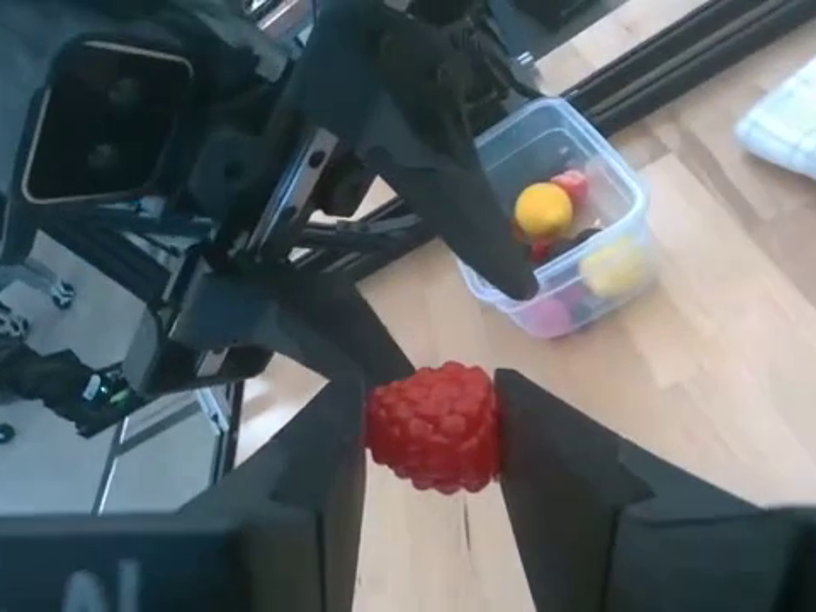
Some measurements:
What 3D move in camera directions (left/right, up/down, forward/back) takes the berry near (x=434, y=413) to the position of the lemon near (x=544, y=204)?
Right: 11.5 cm, up: 9.5 cm, forward: 34.4 cm.
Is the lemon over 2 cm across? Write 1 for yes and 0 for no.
1
